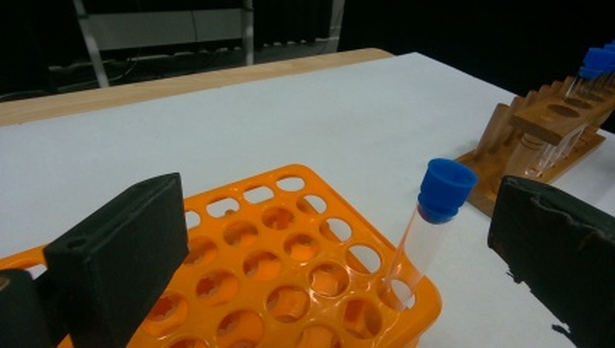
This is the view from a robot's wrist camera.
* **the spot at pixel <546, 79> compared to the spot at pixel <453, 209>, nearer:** spot at pixel <453, 209>
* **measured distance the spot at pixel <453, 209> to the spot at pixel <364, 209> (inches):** 5.8
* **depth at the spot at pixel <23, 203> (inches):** 8.8
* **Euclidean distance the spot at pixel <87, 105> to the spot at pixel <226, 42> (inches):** 77.3
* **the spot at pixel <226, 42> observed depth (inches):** 83.9
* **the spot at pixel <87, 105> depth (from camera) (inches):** 14.5
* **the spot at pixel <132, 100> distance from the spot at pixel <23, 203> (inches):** 7.8
